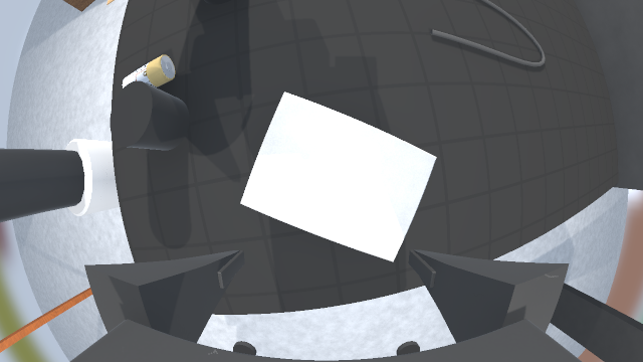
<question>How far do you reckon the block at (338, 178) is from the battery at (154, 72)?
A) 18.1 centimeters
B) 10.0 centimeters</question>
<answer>A)</answer>
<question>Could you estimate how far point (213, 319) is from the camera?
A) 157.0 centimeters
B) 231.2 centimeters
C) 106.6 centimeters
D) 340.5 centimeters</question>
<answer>C)</answer>
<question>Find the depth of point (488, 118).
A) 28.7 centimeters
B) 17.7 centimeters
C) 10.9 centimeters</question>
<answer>B)</answer>
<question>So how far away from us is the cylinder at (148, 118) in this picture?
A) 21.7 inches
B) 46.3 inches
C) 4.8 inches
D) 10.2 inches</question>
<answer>C)</answer>
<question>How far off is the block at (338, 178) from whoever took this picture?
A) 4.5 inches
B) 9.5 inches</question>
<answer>A)</answer>
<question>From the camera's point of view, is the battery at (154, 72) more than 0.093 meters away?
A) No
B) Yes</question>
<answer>B)</answer>
